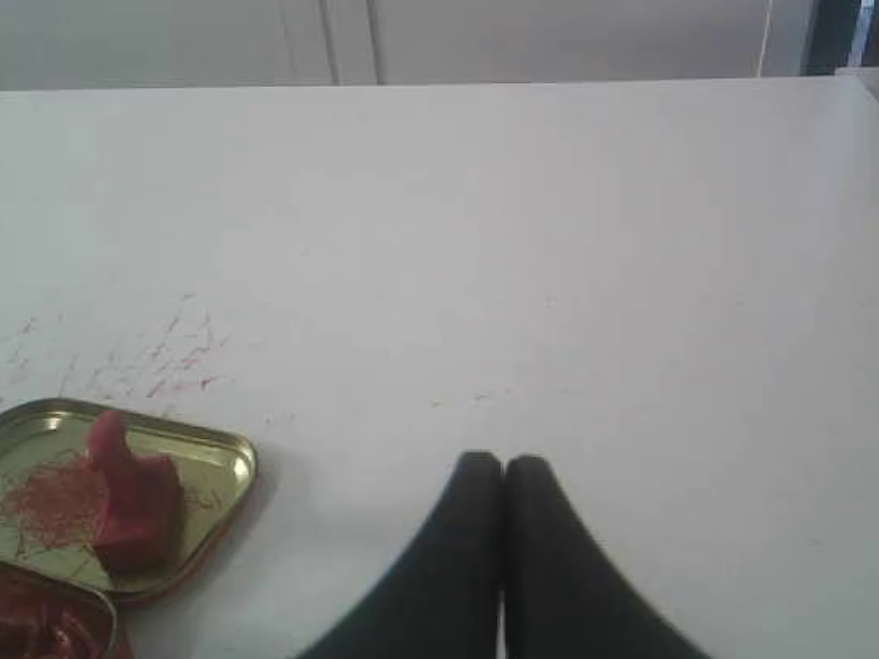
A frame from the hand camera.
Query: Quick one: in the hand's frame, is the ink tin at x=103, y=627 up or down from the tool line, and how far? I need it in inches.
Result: 5.0 inches down
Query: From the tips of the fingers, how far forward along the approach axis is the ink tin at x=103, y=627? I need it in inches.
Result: 4.6 inches
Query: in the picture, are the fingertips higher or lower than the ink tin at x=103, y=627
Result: higher
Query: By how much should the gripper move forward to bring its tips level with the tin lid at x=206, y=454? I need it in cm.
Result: 20.2 centimeters
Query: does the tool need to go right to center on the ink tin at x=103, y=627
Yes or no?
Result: no
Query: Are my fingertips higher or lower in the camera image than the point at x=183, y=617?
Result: higher
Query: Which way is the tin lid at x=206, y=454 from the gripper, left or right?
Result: left
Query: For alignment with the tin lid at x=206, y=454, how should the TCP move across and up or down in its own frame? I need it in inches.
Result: 5.1 inches left, 4.4 inches down
